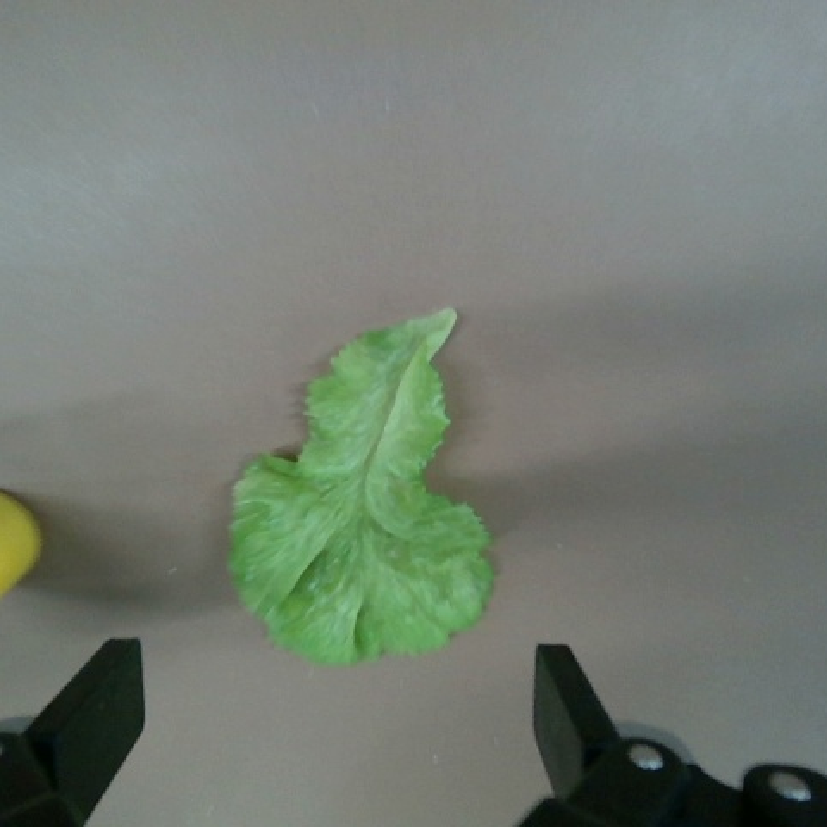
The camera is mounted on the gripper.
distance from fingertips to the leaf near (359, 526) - 0.128 meters
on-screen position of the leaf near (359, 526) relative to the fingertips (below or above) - above
